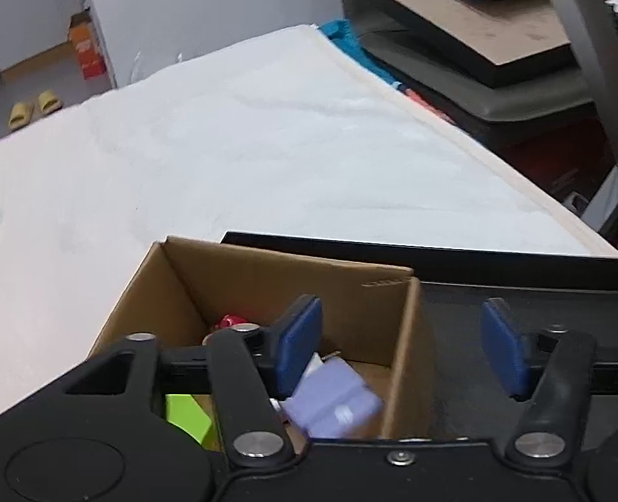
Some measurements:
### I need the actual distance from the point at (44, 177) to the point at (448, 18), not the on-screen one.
Around 63.0 cm, point to point.

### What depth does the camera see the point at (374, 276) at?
Depth: 23.5 cm.

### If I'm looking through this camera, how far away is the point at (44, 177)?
The depth is 55.3 cm.

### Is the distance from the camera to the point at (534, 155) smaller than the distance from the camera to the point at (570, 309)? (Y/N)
N

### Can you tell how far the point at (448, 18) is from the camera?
Depth: 65.2 cm.

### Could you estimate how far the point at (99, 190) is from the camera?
I'd estimate 50.5 cm.

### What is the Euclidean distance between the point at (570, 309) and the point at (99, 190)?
48.0 cm

